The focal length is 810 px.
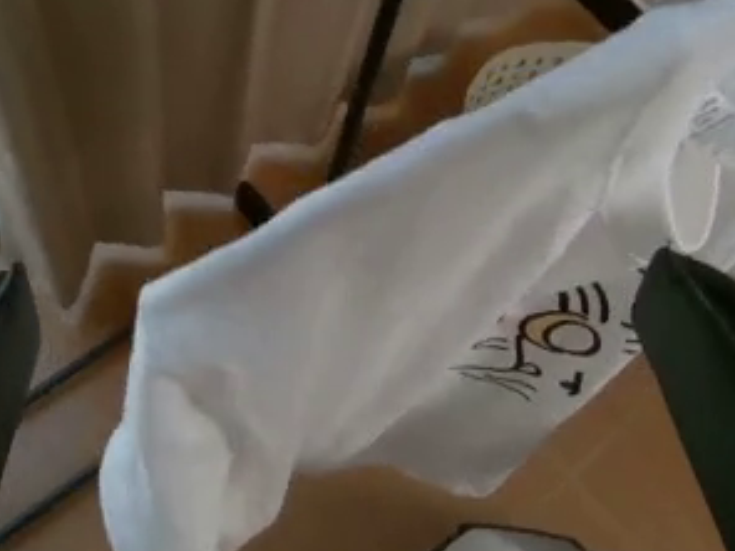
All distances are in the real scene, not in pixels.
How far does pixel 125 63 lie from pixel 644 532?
1.174m

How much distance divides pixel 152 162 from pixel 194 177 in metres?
0.189

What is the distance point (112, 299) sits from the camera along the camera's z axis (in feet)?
4.651

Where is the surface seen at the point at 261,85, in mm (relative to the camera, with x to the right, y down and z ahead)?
(-166, -290, 1247)

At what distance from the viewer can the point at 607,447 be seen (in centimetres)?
153.2

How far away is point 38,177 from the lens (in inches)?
40.61

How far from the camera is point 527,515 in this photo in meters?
1.442

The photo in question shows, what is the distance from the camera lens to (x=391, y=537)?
1.423m

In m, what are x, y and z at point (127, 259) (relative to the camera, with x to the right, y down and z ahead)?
(-0.442, -0.029, 1.450)

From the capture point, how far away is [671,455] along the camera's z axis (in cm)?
154.2

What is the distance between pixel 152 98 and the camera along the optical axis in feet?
3.585

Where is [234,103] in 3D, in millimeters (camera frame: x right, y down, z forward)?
(-207, -264, 1243)

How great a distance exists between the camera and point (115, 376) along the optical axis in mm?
1345

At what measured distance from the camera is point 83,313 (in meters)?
1.393
